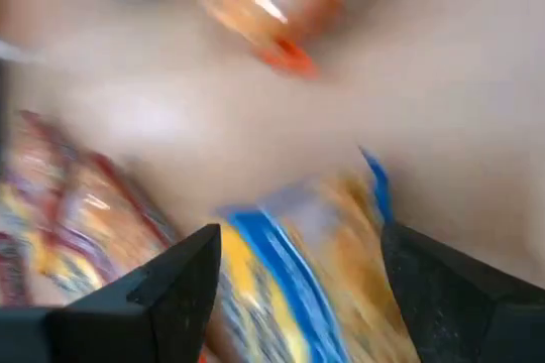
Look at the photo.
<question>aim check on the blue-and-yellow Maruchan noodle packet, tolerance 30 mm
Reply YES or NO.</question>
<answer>NO</answer>
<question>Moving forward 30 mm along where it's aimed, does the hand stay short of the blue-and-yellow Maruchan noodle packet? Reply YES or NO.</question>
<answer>NO</answer>
